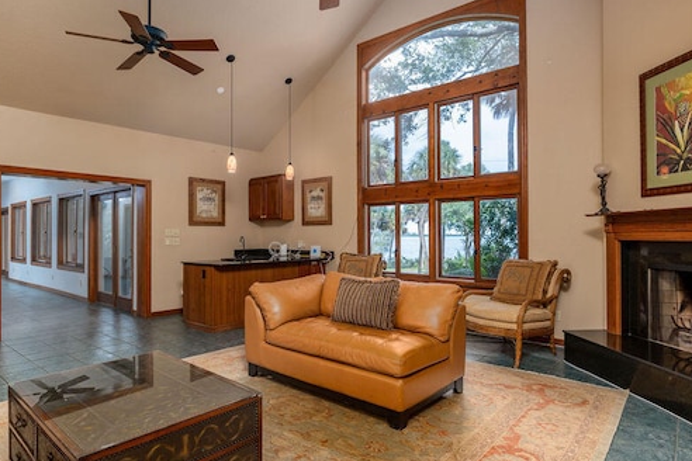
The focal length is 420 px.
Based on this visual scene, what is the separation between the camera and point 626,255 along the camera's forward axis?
13.0 feet

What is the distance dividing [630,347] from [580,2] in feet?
11.4

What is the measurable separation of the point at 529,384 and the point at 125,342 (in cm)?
425

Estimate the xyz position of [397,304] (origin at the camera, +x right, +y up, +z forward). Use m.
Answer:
(0.40, -0.58, 3.28)

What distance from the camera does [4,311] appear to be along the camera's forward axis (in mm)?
6558

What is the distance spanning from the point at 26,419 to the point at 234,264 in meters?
3.77

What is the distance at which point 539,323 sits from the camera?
4117 mm

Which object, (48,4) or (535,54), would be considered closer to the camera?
(48,4)

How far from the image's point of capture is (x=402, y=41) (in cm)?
603

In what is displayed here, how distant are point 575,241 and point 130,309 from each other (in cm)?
633

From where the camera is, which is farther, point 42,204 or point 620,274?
point 42,204

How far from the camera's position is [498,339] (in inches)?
192

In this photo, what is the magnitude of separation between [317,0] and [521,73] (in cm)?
267

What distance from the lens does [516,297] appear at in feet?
14.6

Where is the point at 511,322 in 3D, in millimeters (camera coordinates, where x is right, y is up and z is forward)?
(1575, -880, 4024)

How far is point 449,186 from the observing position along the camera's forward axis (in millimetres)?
5494

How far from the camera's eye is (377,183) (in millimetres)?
6307

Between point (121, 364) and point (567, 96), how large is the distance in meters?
4.78

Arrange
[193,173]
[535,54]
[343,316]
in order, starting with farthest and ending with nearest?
[193,173]
[535,54]
[343,316]

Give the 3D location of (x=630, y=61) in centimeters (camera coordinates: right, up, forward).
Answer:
(259, 154, 386)

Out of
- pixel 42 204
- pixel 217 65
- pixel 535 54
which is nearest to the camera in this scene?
pixel 535 54

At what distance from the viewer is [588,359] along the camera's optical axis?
3732 millimetres

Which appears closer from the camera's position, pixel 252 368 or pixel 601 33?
pixel 252 368
